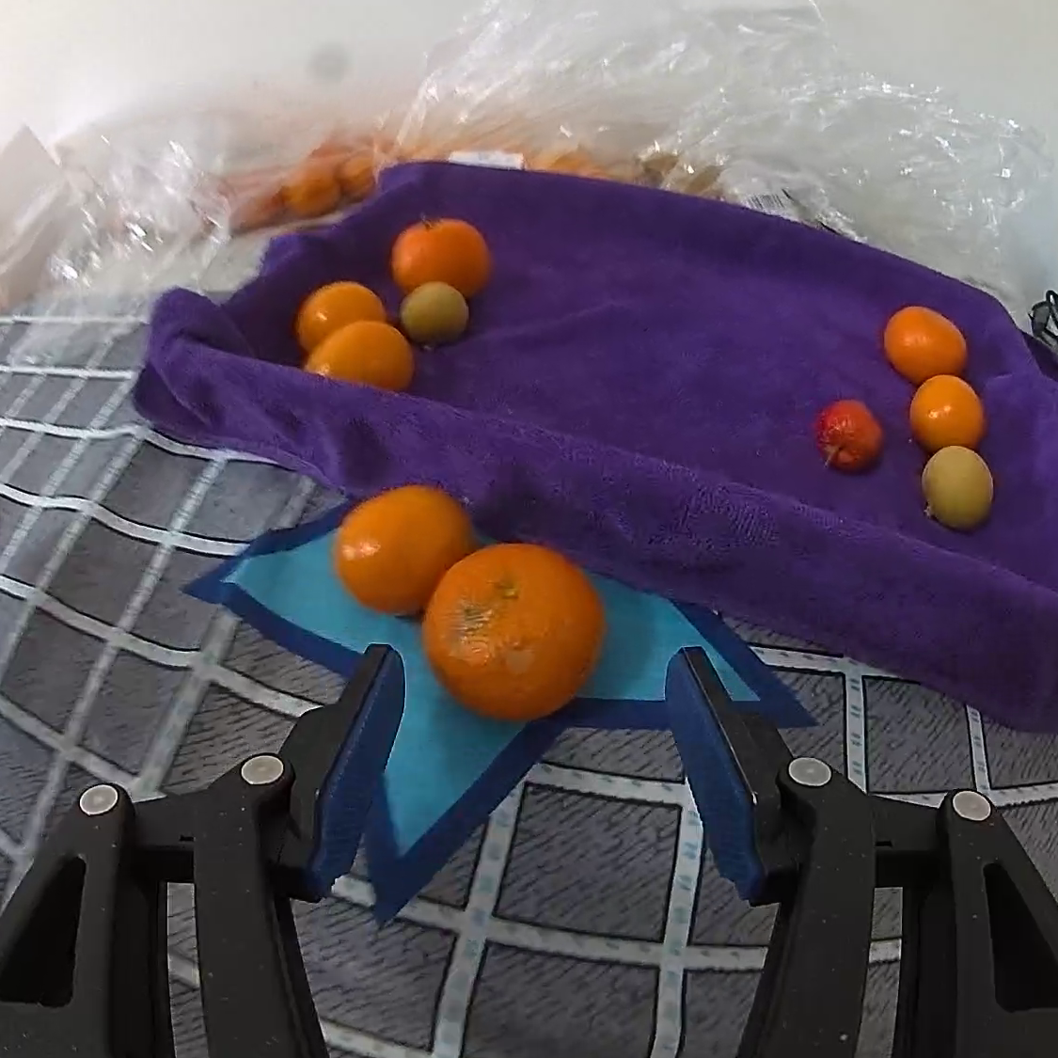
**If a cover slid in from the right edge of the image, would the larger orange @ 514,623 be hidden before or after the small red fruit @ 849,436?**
After.

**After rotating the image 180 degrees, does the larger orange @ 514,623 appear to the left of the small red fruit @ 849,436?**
No.

